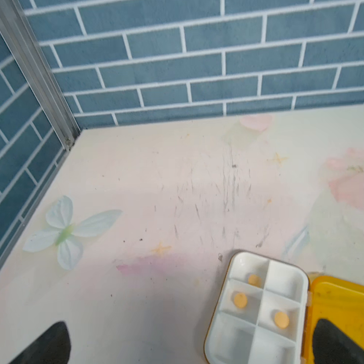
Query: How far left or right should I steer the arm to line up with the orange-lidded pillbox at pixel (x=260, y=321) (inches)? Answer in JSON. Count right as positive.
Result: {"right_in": 2.3}
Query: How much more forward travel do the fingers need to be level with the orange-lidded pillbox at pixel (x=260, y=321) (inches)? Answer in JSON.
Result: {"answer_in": 2.8}
